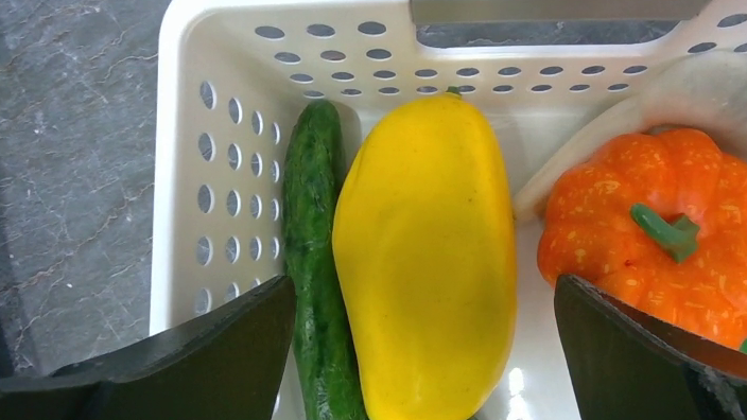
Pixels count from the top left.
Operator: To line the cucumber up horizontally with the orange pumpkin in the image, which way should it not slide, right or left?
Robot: left
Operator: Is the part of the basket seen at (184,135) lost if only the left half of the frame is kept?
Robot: no
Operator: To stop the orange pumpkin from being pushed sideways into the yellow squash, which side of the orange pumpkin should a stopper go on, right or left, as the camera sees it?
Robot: left
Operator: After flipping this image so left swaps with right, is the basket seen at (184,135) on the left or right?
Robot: right
